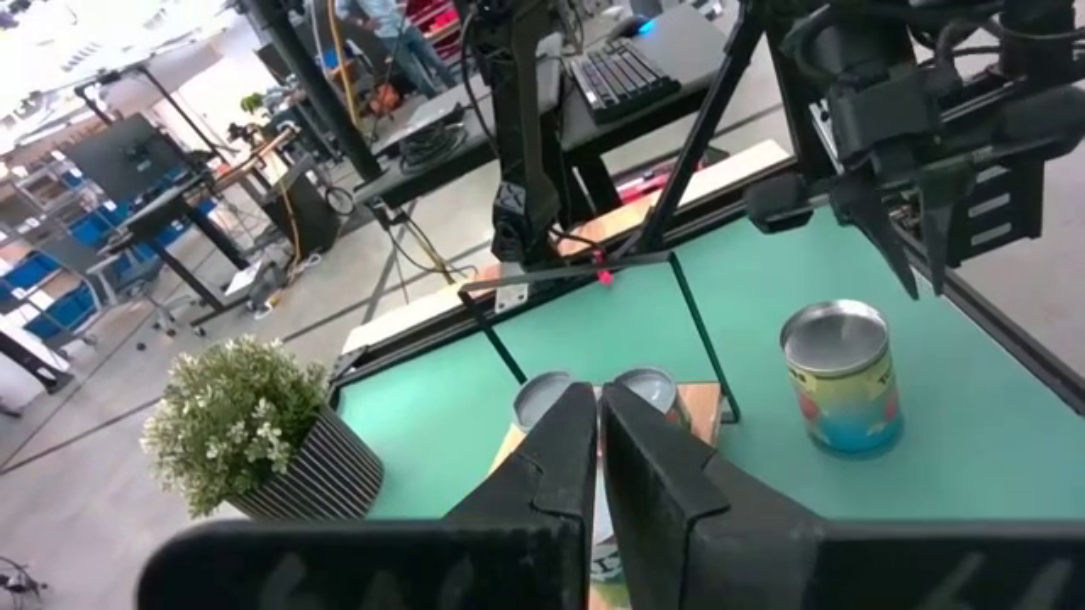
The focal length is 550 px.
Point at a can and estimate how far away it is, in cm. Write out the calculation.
Pixel: (834, 336)
Opposite edges: (828, 302), (852, 451)
Apparent span = sqrt((852 - 828)^2 + (451 - 302)^2) = 151 px
Real span: about 10.8 cm
Distance = focal length * real span / apparent span = 550 * 10.8 / 151 = 39.3 cm
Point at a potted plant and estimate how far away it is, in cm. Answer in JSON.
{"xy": [250, 446], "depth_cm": 49.6}
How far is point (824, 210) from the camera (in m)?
0.613
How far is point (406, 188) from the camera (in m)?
1.079
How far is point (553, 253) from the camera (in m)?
0.730
